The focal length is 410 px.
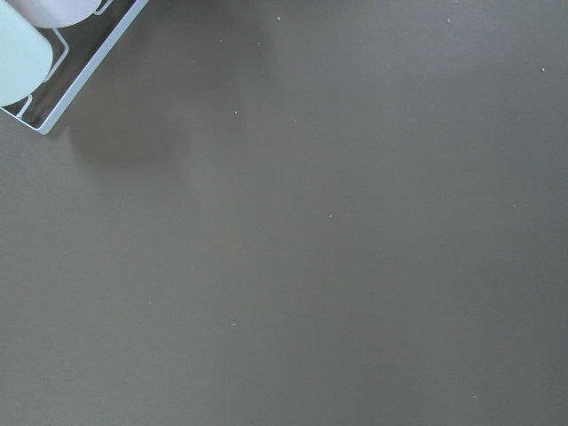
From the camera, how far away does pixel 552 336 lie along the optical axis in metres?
0.405

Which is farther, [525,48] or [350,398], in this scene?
[525,48]

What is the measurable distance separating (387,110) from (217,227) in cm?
20.9

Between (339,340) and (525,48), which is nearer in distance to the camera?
(339,340)

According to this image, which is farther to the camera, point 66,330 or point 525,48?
point 525,48

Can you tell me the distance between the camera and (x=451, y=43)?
435 millimetres

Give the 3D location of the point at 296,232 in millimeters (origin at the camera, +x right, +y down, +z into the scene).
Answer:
(12, 16, 404)

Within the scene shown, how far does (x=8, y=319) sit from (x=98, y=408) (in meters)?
0.117

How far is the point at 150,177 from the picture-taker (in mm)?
403

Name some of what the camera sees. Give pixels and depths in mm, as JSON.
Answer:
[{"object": "cup rack", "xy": [53, 98], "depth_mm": 403}]

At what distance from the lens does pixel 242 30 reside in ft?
1.393

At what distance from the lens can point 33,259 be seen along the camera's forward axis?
1.272 ft

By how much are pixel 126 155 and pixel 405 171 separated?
0.277 meters

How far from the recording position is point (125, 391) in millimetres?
379

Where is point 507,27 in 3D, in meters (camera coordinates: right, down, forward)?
(0.239, -0.201, 0.440)

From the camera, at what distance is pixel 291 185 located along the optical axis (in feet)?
1.341

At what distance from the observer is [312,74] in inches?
16.66

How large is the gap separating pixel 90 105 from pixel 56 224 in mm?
122
